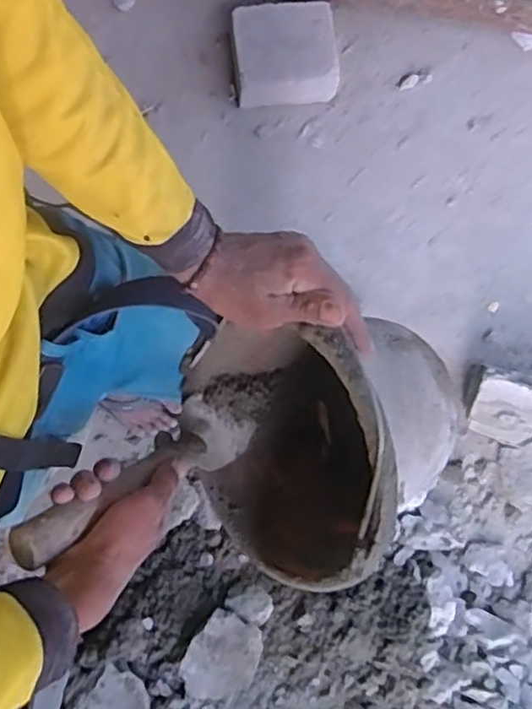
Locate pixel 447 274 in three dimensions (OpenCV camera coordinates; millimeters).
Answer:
(371, -166, 1382)

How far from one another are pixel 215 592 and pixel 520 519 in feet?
1.99

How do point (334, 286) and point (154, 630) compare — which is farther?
point (154, 630)

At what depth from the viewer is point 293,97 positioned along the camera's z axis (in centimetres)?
128.6

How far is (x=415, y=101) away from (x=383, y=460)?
1105 millimetres

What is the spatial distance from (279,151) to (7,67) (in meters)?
1.08

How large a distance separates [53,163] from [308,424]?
0.39 meters

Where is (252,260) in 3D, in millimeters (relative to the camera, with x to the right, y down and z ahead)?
(-10, -68, 469)

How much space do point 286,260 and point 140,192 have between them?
0.11m

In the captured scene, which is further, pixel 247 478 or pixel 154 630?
pixel 154 630

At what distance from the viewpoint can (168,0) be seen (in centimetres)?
131.1

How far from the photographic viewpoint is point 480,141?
1373 millimetres

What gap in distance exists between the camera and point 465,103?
137.2 cm

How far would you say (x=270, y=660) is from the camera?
116.3 centimetres

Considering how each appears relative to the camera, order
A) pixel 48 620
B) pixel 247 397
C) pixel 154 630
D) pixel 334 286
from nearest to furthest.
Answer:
1. pixel 48 620
2. pixel 334 286
3. pixel 247 397
4. pixel 154 630

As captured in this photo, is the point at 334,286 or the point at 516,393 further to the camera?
the point at 516,393

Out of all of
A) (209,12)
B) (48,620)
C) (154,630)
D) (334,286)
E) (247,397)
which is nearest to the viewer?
(48,620)

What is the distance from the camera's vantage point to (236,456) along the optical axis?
0.66 meters

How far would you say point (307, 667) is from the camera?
3.841ft

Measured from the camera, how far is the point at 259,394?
65.6 cm

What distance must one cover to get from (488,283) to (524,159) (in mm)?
266

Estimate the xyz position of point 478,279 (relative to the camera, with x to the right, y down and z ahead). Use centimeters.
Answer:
(42.6, -15.3, 136.5)

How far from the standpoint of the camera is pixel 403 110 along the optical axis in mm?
1379
